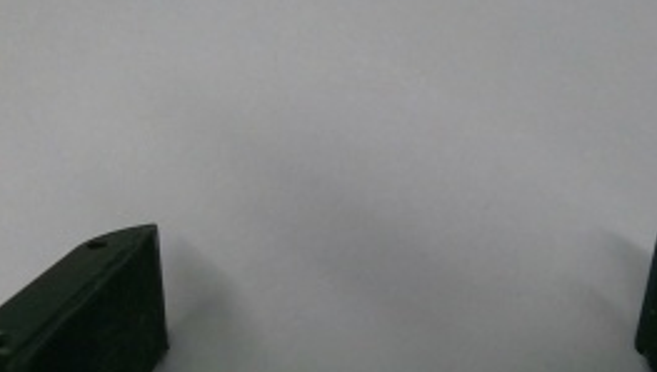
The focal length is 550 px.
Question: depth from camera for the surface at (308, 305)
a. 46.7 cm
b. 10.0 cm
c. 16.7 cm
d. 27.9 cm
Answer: b

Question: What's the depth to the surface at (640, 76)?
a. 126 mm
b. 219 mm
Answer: a

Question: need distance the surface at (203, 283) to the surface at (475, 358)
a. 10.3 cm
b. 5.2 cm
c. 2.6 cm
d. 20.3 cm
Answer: b

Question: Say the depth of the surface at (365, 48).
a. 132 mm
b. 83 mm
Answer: a

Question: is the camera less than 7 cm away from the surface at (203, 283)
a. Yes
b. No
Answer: b

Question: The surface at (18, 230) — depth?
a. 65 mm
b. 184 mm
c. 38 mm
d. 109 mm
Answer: d

